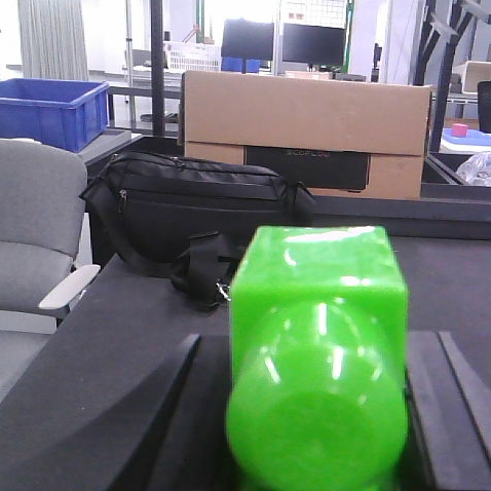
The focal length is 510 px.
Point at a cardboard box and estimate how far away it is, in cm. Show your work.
Location: (349, 139)
Edges: (185, 127), (425, 144)
Size in the image = √((425 − 185)² + (144 − 127)²) = 241 px
Physical size ≈ 44.8 cm
Distance from the camera = focal length × physical size / size in the image = 510 × 44.8 / 241 = 94.8 cm
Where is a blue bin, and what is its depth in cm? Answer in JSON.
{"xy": [60, 113], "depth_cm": 142.5}
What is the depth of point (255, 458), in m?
0.077
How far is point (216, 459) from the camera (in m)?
0.083
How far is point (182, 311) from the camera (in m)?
0.682
